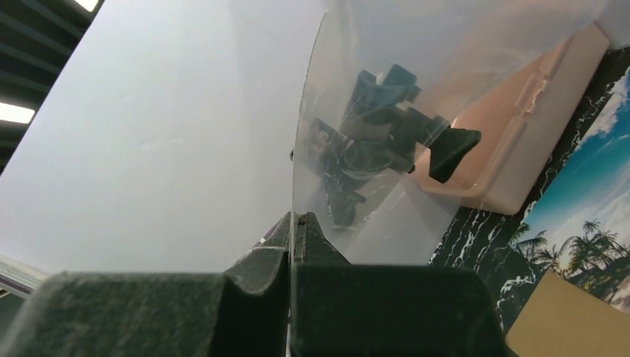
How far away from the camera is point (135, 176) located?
0.717 metres

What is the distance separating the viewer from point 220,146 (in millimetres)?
734

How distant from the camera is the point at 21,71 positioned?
2.049m

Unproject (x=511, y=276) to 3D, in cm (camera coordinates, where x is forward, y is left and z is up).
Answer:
(55.4, -34.0, -16.4)

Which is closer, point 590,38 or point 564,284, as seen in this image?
point 564,284

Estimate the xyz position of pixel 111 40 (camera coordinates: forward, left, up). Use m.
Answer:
(0.694, 0.444, 0.308)

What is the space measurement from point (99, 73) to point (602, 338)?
97.4 cm

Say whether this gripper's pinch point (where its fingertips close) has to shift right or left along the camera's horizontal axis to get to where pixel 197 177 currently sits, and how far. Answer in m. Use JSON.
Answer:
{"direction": "left", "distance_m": 0.261}

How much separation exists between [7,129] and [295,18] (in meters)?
2.552

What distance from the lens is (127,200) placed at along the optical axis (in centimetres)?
71.8

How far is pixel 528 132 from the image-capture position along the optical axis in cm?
58.5

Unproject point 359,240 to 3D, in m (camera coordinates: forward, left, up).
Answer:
(0.785, -0.108, -0.143)

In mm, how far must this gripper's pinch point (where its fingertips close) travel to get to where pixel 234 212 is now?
625

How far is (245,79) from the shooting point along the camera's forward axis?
0.731 metres

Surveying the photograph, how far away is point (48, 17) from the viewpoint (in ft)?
6.610

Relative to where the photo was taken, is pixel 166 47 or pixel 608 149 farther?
pixel 166 47

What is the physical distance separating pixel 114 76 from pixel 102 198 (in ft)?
0.892

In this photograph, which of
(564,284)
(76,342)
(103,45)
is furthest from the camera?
(103,45)

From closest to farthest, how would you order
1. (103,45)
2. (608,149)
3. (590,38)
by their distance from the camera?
(608,149), (590,38), (103,45)

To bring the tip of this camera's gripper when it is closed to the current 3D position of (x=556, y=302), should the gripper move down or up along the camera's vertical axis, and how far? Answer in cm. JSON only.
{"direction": "down", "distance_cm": 15.6}

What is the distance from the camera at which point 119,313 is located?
0.101 feet

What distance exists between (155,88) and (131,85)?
0.052m

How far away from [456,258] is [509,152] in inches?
10.19

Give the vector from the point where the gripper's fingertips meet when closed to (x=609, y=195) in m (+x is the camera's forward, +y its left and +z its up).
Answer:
(0.320, -0.441, -0.003)

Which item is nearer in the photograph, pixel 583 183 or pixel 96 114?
pixel 583 183

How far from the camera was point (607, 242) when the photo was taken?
439mm

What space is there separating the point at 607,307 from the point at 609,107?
35.2 cm
